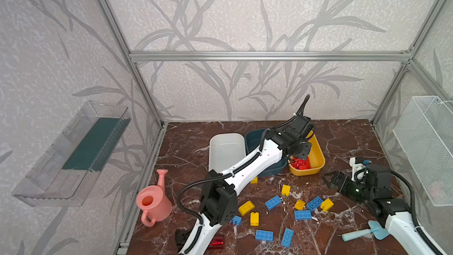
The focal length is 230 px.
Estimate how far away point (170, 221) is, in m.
0.89
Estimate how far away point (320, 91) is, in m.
1.13
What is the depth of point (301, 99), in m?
1.17
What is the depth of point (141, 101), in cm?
109.9
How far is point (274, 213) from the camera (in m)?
0.91
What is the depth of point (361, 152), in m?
1.11
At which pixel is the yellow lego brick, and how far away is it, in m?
(254, 217), 0.869 m
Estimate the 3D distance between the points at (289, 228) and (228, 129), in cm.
59.2
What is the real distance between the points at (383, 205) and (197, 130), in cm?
91.7
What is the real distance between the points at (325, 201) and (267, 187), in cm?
24.4
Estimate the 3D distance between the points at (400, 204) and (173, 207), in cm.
79.5
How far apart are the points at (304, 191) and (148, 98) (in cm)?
85.9
